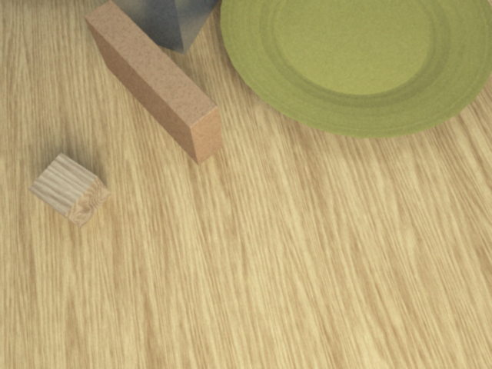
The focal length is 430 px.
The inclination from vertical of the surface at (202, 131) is 0°.
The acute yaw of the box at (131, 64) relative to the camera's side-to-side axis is 48°.
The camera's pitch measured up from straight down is 22°.
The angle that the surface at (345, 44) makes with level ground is 0°.
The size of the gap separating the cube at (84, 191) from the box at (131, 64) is 6.0cm.
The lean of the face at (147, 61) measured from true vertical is 90°.
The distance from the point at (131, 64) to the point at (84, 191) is 8.6cm.
